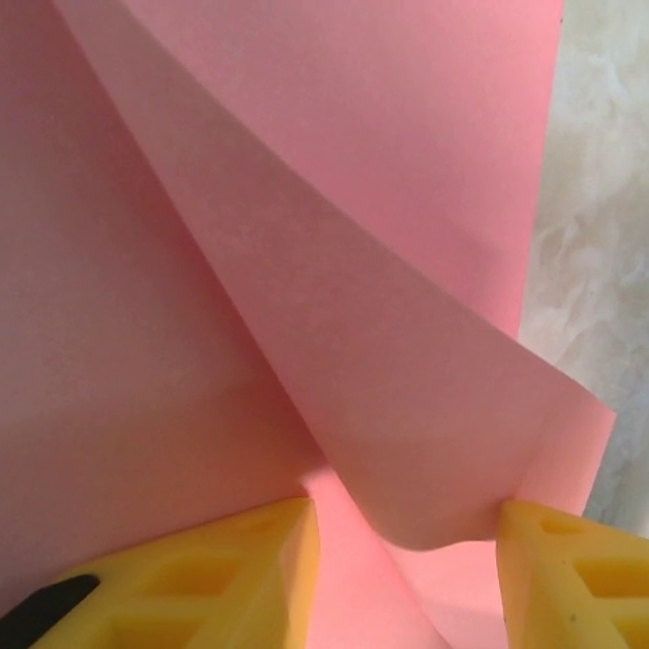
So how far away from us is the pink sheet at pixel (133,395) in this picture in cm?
Approximately 6.6 cm
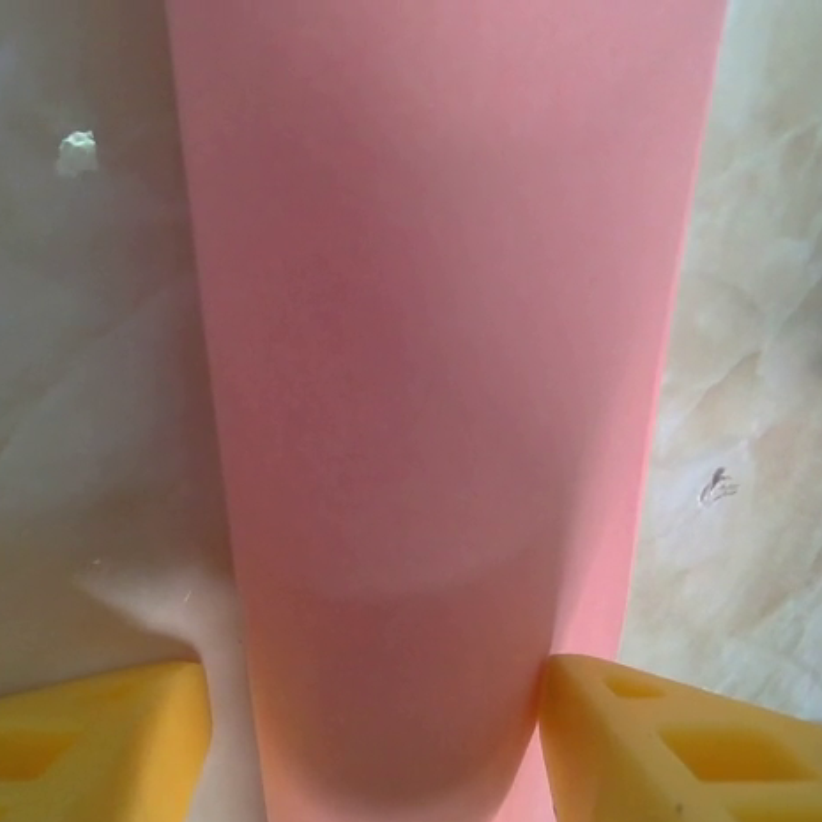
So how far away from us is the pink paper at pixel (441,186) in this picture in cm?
Approximately 7.5 cm
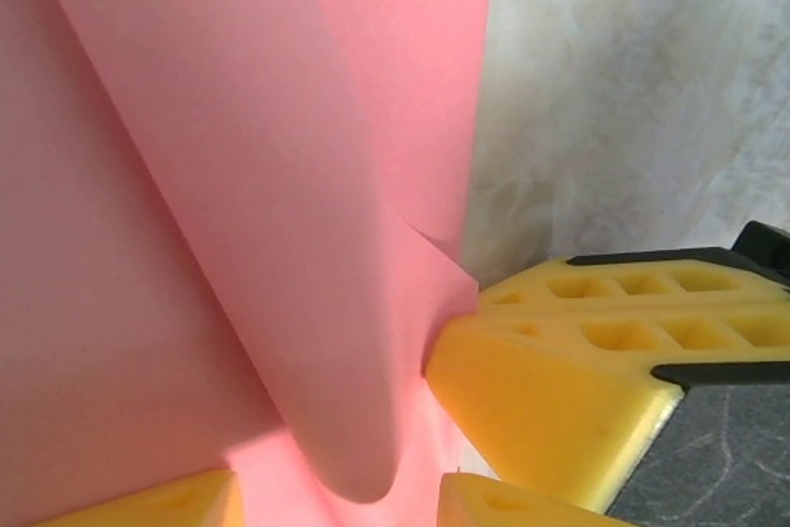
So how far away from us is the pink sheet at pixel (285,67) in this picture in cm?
Approximately 7.1 cm
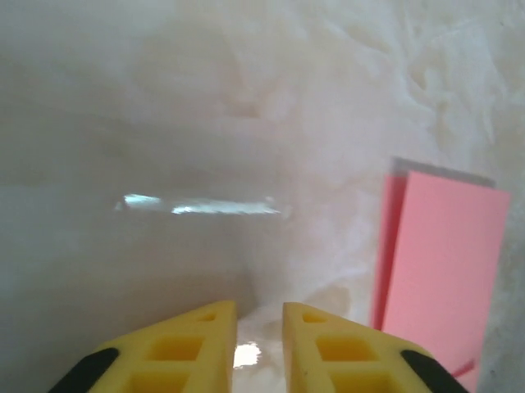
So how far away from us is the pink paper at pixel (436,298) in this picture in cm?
Approximately 15.6 cm
